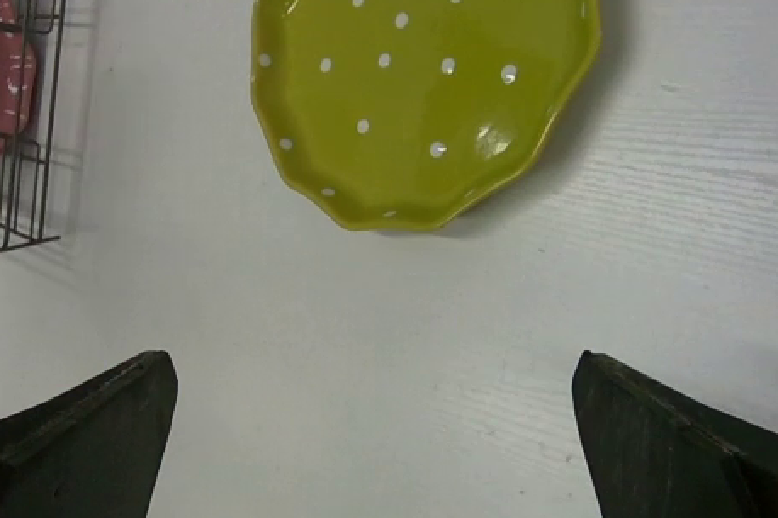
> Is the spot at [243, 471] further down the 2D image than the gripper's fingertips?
Yes.
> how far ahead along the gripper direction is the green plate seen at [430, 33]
Something like 20.8cm.
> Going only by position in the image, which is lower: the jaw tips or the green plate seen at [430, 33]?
The jaw tips are lower in the image.
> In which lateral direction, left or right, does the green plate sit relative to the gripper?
Right.
